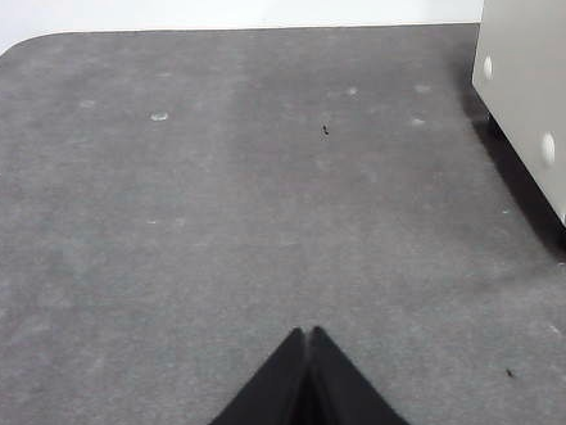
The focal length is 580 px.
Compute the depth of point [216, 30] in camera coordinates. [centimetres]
About 71.5 centimetres.
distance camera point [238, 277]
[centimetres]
About 32.6 centimetres.
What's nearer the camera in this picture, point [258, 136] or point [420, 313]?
Point [420, 313].
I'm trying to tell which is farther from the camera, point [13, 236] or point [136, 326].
Point [13, 236].
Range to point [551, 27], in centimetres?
About 31.2 centimetres.
